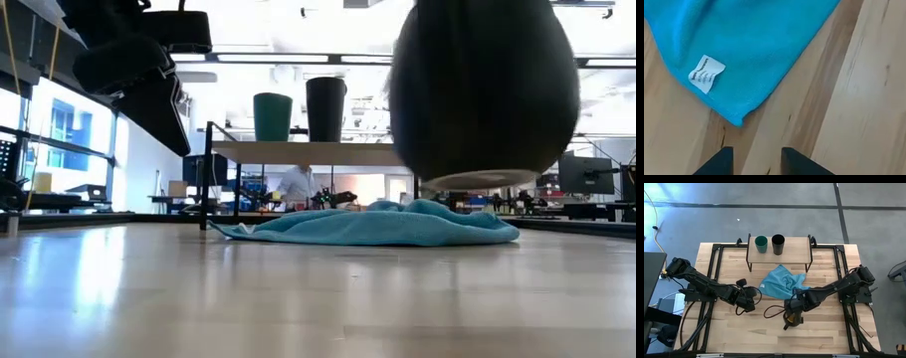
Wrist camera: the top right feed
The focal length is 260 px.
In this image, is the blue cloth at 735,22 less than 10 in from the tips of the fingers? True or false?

True.

